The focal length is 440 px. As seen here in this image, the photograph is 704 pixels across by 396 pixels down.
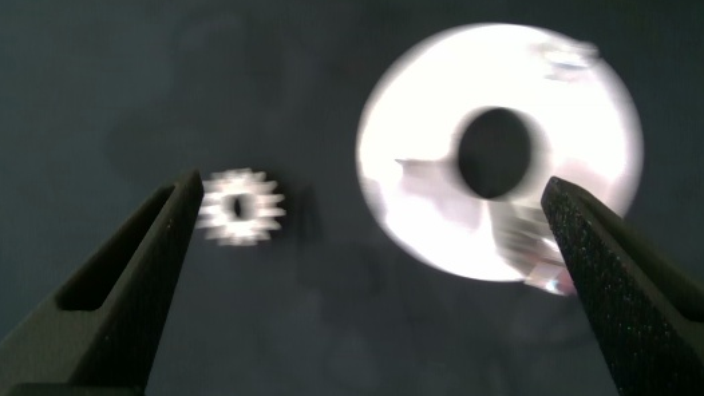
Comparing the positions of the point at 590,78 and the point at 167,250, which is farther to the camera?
the point at 590,78

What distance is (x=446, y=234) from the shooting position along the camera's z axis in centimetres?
23.7

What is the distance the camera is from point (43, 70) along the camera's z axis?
25.7cm

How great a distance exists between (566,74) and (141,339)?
8.91 inches

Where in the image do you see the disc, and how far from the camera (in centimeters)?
(605, 134), 22.6 centimeters

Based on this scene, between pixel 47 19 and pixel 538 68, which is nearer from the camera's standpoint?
pixel 538 68

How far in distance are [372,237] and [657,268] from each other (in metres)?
0.17

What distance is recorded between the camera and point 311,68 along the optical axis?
244 millimetres

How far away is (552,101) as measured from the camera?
0.745 feet

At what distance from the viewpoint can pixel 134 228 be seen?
0.10m

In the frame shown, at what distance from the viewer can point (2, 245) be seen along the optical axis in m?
0.27

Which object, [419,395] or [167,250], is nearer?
[167,250]

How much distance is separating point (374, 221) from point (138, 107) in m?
0.15

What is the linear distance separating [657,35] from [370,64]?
14.9 centimetres

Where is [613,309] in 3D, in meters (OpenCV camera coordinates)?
(0.056, 0.024, 0.094)

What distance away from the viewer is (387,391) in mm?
255

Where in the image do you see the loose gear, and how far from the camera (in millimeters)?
(241, 208), 234 millimeters

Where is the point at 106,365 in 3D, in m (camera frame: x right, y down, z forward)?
(-0.040, 0.027, 0.069)

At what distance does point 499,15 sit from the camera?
0.768ft
